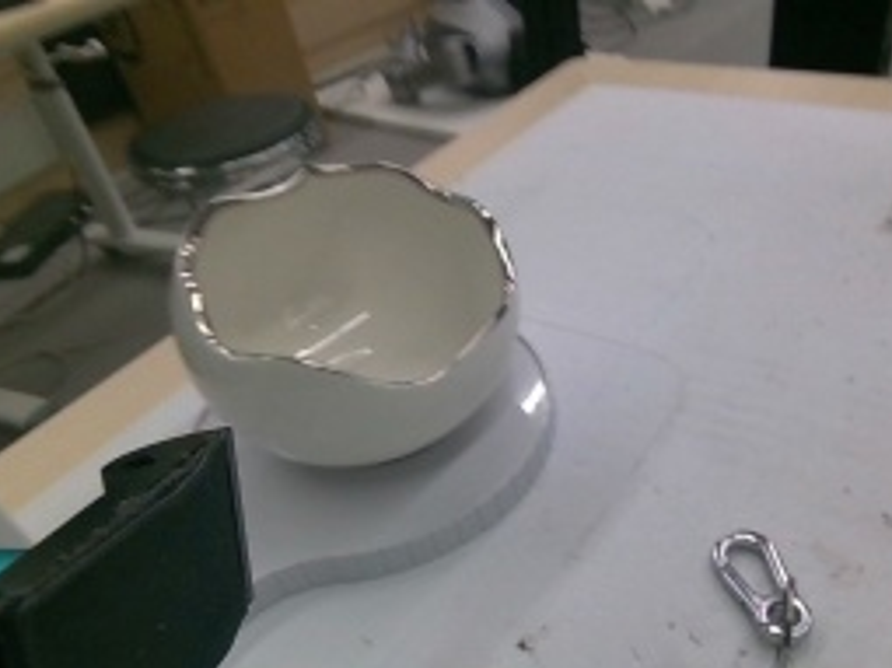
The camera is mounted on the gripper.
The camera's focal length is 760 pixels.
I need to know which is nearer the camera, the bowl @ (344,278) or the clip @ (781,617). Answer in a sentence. Out of the bowl @ (344,278) and the clip @ (781,617), closest to the camera is the clip.
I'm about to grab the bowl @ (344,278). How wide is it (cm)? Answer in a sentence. The bowl @ (344,278) measures 12.3 cm across.
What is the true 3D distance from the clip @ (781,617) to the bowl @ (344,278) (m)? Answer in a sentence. The Euclidean distance from the clip @ (781,617) to the bowl @ (344,278) measures 0.230 m.
